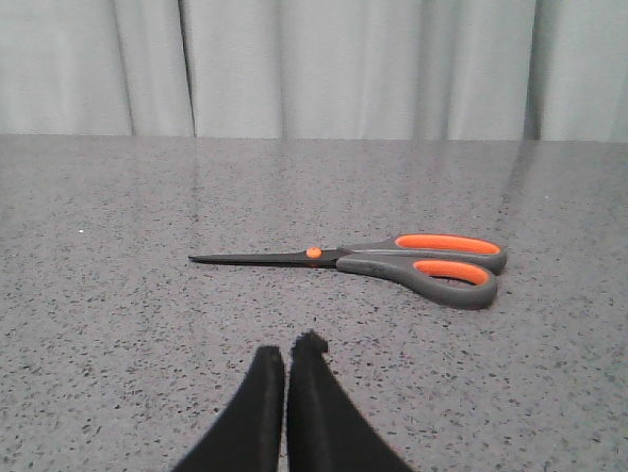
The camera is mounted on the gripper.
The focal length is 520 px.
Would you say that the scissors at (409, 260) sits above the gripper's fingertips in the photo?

Yes

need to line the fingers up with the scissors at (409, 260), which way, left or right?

Right

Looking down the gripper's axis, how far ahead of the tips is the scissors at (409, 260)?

Approx. 20.3 cm

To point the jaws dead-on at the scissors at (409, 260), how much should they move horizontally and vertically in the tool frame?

7.9 cm to the right and 5.8 cm down

